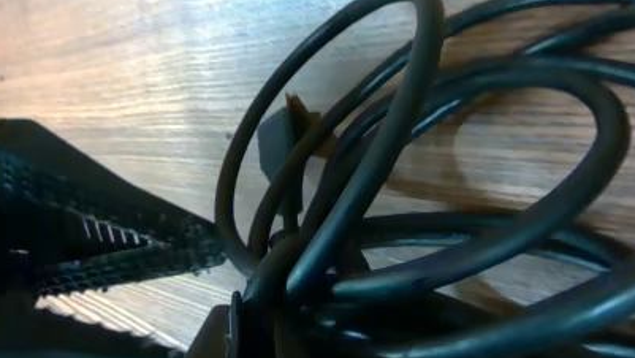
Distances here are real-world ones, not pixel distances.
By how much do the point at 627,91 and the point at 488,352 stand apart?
0.317 ft

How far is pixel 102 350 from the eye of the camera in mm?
112

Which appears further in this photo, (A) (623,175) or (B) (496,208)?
(B) (496,208)

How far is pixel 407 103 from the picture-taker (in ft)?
0.308

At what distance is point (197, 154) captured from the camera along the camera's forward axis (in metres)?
0.255

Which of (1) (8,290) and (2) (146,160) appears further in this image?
(2) (146,160)

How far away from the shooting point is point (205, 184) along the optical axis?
25.3 cm

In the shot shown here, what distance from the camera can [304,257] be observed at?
0.094m

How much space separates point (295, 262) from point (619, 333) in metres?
0.094

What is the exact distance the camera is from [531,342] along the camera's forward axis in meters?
0.074

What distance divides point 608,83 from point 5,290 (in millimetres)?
194

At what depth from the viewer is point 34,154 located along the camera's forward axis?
14.7 centimetres

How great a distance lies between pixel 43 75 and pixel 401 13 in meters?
0.298

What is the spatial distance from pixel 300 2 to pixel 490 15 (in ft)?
0.254

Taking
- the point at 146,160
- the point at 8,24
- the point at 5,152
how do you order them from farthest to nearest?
the point at 8,24, the point at 146,160, the point at 5,152

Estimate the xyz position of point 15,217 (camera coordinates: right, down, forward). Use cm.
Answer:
(-9.8, 1.3, 15.6)

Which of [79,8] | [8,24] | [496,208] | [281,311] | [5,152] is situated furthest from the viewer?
[8,24]

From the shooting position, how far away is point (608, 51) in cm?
14.1

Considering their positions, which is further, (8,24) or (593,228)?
(8,24)

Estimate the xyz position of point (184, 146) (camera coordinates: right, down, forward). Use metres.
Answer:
(-0.069, -0.017, 0.260)

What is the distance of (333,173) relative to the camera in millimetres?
160

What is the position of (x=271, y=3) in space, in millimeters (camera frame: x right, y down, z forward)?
(-19, -73, 209)

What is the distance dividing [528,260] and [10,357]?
141mm
